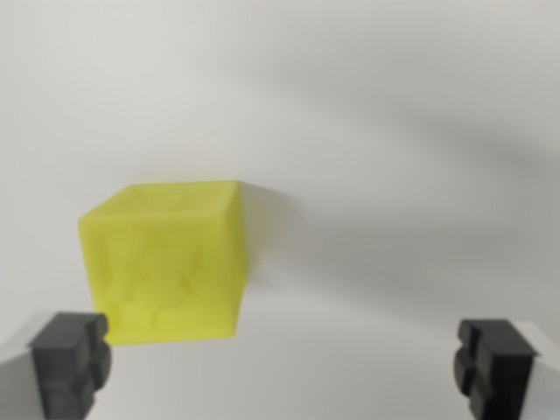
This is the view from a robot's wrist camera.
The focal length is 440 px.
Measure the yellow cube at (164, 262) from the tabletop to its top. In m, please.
0.054

